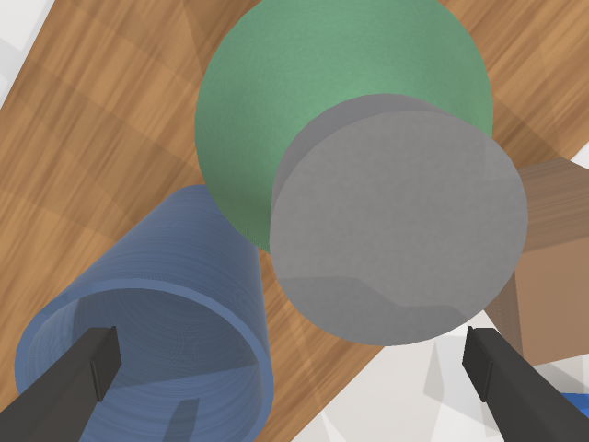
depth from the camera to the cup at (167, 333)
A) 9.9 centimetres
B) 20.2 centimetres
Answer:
B)
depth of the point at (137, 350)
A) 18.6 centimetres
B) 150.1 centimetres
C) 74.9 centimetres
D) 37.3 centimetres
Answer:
A)
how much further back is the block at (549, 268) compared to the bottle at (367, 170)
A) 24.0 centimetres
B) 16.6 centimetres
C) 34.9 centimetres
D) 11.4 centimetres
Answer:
D)
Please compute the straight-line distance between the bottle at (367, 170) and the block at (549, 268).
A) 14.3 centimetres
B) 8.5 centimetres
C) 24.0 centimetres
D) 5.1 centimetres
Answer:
A)
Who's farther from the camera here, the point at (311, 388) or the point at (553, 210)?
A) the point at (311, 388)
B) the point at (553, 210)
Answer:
A)
